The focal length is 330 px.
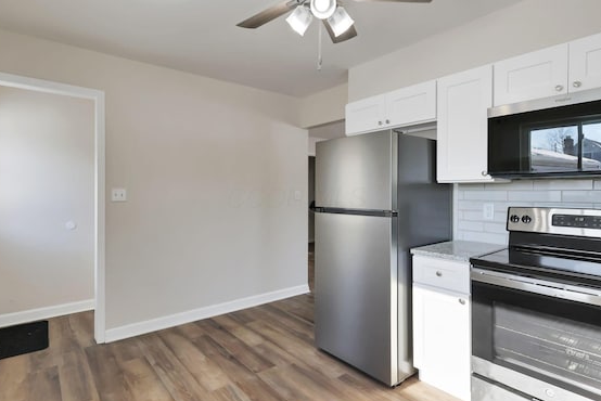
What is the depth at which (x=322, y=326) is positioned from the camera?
2609 millimetres

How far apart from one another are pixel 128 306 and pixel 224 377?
124cm

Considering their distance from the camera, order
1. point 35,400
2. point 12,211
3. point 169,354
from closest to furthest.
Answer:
point 35,400
point 169,354
point 12,211

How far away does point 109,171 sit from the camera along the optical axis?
281cm

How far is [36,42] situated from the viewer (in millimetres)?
2491

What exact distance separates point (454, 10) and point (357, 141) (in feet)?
3.44

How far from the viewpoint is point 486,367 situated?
1796 millimetres

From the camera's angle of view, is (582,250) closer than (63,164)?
Yes

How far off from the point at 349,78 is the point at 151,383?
300cm

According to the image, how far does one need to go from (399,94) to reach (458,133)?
57 cm

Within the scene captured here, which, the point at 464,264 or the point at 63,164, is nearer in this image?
the point at 464,264

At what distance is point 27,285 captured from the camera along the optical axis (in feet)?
10.8

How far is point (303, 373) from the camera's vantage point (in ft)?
7.70

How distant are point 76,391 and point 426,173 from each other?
2.75 metres

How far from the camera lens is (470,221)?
2437mm

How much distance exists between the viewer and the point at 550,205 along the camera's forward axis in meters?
2.05

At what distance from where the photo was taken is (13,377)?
2252 millimetres

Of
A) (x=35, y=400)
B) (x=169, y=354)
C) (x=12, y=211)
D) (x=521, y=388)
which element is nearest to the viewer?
(x=521, y=388)

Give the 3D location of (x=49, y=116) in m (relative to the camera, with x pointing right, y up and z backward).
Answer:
(-2.57, 0.86, -3.31)

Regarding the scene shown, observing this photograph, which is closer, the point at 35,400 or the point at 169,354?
the point at 35,400

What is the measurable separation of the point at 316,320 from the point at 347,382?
53cm

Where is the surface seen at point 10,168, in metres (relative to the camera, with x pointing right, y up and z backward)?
(-2.81, 0.31, -3.14)

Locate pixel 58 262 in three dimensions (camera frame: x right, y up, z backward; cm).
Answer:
(-258, -66, -346)
